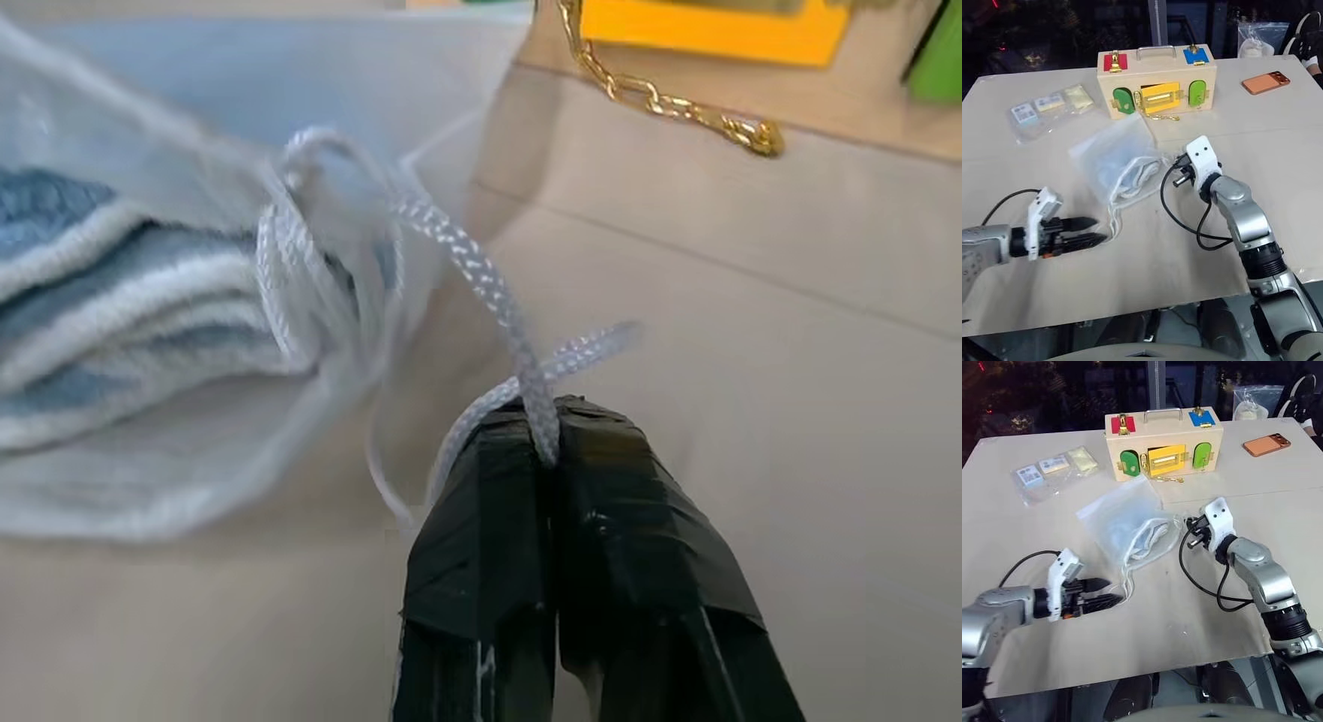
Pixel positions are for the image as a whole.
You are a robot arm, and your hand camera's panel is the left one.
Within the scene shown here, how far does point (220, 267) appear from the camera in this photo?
0.105 metres

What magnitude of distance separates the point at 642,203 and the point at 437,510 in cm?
18.8

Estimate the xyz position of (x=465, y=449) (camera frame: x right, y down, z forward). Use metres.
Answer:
(-0.001, 0.011, 0.076)

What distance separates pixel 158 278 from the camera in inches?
4.30

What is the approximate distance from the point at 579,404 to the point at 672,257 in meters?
0.139

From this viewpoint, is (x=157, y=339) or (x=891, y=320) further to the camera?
(x=891, y=320)

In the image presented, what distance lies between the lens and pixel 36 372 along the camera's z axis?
0.113 meters

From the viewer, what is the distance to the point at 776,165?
0.808 ft

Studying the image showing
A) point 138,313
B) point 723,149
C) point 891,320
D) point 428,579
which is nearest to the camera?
point 428,579

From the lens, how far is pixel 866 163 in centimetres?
24.8

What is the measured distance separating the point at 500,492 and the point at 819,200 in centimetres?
22.4

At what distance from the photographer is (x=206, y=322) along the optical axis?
11.6 cm

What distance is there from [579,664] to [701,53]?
0.266 m

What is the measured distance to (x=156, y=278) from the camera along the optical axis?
0.359 feet

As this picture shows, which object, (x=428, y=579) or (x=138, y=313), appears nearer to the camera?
(x=428, y=579)

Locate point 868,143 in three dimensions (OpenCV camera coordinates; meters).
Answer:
(0.170, -0.095, 0.254)

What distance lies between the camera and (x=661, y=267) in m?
0.199
